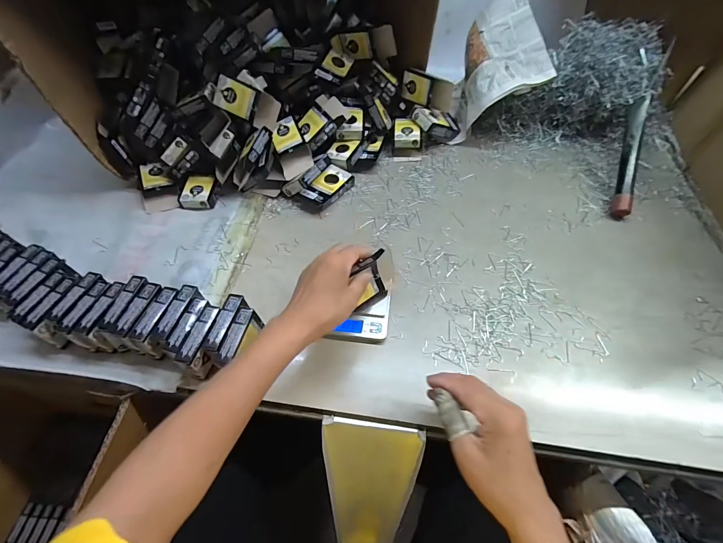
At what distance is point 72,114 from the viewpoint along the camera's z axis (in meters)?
0.50

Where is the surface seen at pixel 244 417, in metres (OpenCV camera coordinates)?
(-0.109, 0.137, 0.319)

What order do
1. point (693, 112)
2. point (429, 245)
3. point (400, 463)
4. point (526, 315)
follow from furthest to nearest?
point (693, 112), point (429, 245), point (526, 315), point (400, 463)

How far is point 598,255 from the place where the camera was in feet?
1.68

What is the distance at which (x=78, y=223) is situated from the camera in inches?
22.06

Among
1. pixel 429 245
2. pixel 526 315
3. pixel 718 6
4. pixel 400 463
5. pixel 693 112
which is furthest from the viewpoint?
pixel 693 112

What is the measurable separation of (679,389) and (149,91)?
2.865 ft

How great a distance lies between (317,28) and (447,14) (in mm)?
320

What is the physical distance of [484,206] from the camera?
577 millimetres

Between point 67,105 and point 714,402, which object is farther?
point 67,105

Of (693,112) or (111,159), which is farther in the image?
(693,112)

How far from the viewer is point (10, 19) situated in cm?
42.0

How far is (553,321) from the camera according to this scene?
449mm

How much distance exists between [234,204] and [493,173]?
1.523 ft

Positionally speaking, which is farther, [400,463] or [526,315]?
[526,315]

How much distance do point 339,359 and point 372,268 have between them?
0.12m

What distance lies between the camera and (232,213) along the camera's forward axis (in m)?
0.57

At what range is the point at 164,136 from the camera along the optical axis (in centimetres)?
58.6

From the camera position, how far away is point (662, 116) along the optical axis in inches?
27.35

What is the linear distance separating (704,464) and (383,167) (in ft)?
1.92

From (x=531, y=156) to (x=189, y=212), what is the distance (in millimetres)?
630

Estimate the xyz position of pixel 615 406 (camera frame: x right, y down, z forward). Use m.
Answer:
(0.294, 0.156, 0.394)

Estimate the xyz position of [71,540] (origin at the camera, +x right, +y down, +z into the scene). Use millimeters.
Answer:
(-187, 173, 220)
